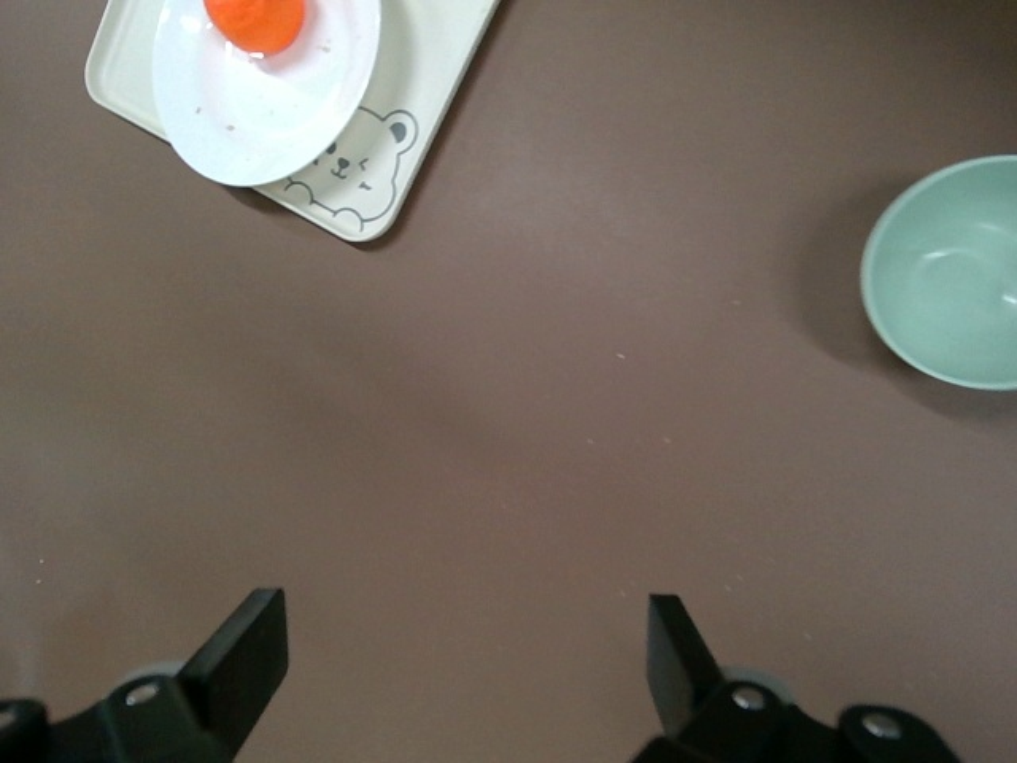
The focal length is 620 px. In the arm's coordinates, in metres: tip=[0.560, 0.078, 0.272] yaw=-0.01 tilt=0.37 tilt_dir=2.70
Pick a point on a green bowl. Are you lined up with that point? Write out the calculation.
Green bowl: at (941, 250)
Going straight down, the gripper lands at: (626, 481)
Gap right in the image: about 0.191 m
Gap up in the image: about 0.143 m
Image right, in the arm's axes = (cos(yaw), sin(yaw)) = (cos(-0.01), sin(-0.01)) = (1.000, -0.010)
Image up, in the arm's axes = (-sin(yaw), cos(yaw)) = (0.010, 1.000)
Move = gap right * image right + gap up * image up = 0.191 * (1.000, -0.010) + 0.143 * (0.010, 1.000) = (0.192, 0.141) m
Goal = tip + move = (0.560, 0.078) + (0.192, 0.141) = (0.752, 0.219) m
Distance to move = sqrt(0.192^2 + 0.141^2) = 0.238 m
Lined up (within 0.02 m)? 0.238 >= 0.02, so no
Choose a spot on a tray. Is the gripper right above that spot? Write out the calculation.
Tray: at (355, 189)
Going straight down, the gripper lands at: (626, 481)
Gap right in the image: about -0.213 m
Gap up in the image: about 0.231 m
Image right, in the arm's axes = (cos(yaw), sin(yaw)) = (cos(-0.01), sin(-0.01)) = (1.000, -0.010)
Image up, in the arm's axes = (-sin(yaw), cos(yaw)) = (0.010, 1.000)
Move = gap right * image right + gap up * image up = -0.213 * (1.000, -0.010) + 0.231 * (0.010, 1.000) = (-0.211, 0.233) m
Goal = tip + move = (0.560, 0.078) + (-0.211, 0.233) = (0.349, 0.311) m
Distance to move = sqrt((-0.211)^2 + 0.233^2) = 0.314 m
Lined up (within 0.02 m)? 0.314 >= 0.02, so no
